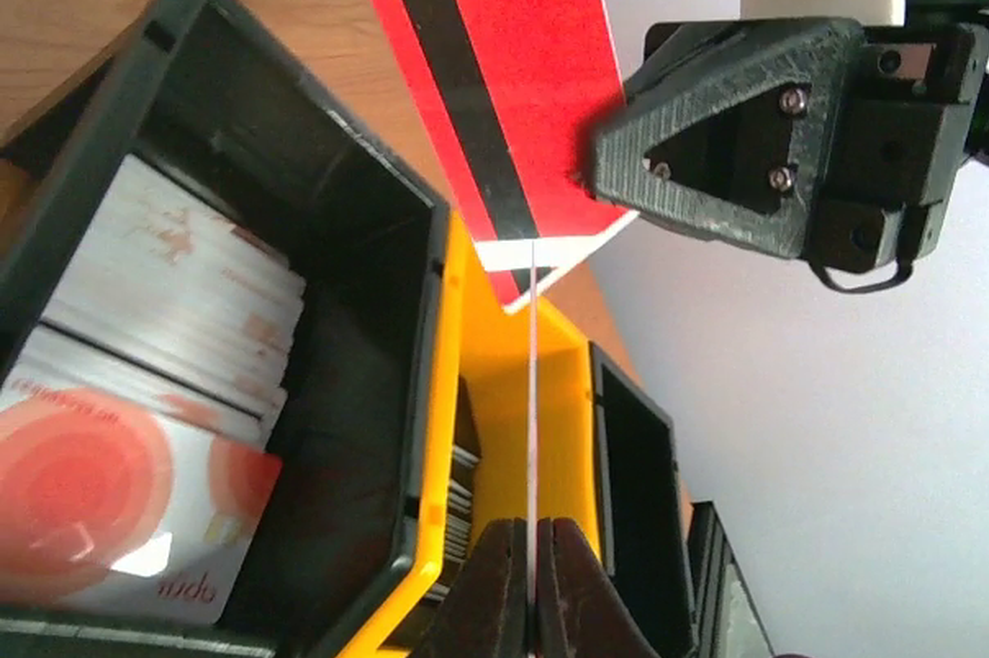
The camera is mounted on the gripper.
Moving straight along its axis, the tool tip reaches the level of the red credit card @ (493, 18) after 7 centimeters.
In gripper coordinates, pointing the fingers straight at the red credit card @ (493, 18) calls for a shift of 1 centimeter to the left and 7 centimeters up.
